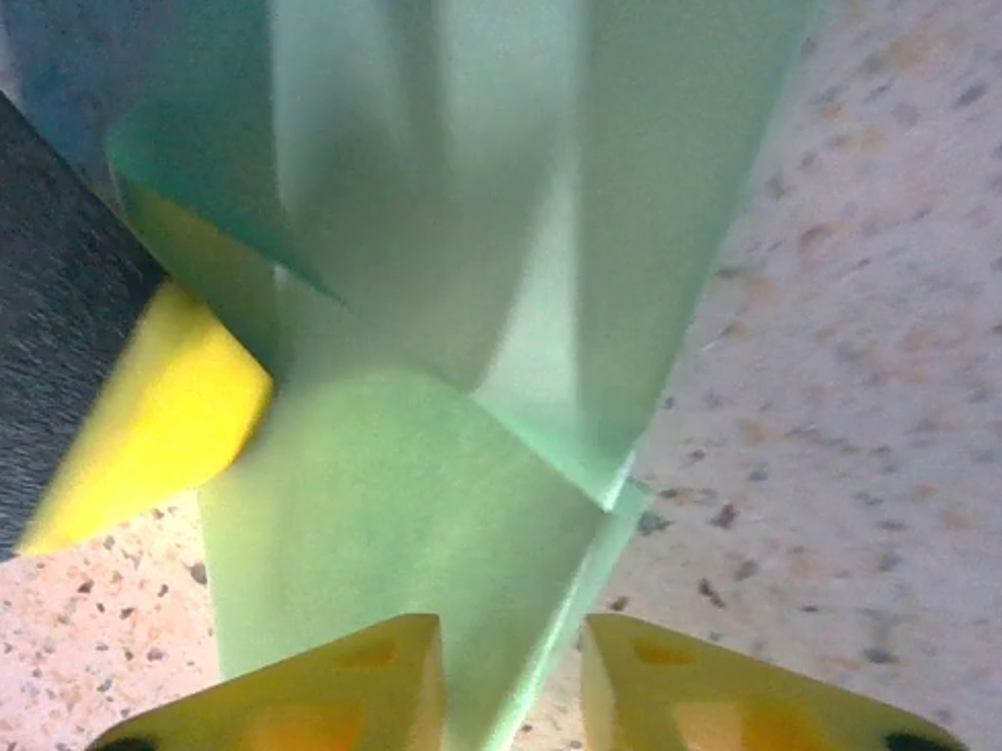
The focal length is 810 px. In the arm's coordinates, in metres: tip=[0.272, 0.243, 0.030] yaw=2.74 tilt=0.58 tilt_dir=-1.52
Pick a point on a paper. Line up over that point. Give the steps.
Paper: at (456, 122)
Going straight down, the gripper lands at: (547, 616)
Gap right in the image ~ -0.012 m
Gap up in the image ~ 0.069 m
Image right, in the arm's axes = (cos(yaw), sin(yaw)) = (cos(2.74), sin(2.74)) = (-0.920, 0.391)
Image up, in the arm's axes = (-sin(yaw), cos(yaw)) = (-0.391, -0.920)
Move = gap right * image right + gap up * image up = -0.012 * (-0.920, 0.391) + 0.069 * (-0.391, -0.920) = (-0.016, -0.068) m
Target = tip + move = (0.272, 0.243) + (-0.016, -0.068) = (0.256, 0.175) m
Length of the move = sqrt((-0.016)**2 + (-0.068)**2) = 0.070 m
Already lined up (within 0.02 m)? 0.070 >= 0.02, so no
